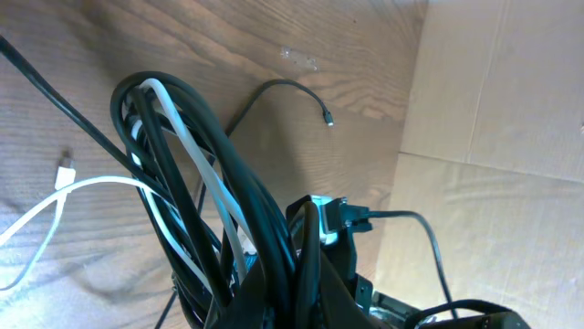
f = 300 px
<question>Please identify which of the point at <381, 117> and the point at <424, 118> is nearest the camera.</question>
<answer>Looks like the point at <381, 117>.</answer>
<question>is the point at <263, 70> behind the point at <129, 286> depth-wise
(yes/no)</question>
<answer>yes</answer>
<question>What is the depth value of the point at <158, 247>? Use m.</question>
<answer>About 0.292 metres from the camera.</answer>
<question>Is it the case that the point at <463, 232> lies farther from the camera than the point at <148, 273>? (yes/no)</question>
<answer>yes</answer>
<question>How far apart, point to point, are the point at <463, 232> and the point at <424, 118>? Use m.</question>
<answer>That's roughly 0.314 metres.</answer>
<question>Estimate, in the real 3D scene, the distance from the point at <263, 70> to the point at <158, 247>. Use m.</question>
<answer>approx 0.229 metres</answer>
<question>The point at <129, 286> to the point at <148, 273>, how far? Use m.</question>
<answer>The distance is about 0.019 metres.</answer>
